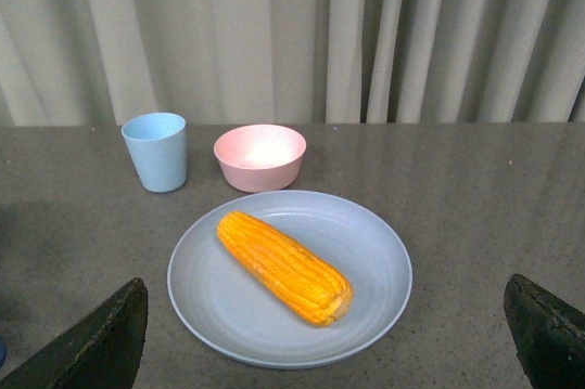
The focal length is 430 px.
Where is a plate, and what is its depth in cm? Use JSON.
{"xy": [213, 295], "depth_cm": 39.1}
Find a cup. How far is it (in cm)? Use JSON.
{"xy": [155, 151], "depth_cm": 50.4}
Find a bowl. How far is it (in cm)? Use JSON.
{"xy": [259, 156], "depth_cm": 60.6}
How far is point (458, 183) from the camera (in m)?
0.56
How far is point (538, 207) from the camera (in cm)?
51.8
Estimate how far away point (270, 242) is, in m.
0.39
